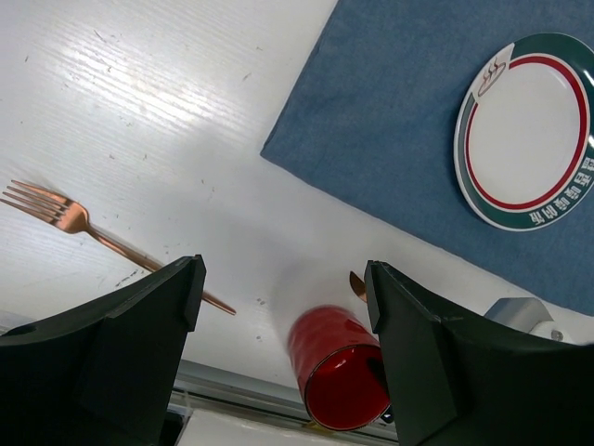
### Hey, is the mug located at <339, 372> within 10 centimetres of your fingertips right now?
no

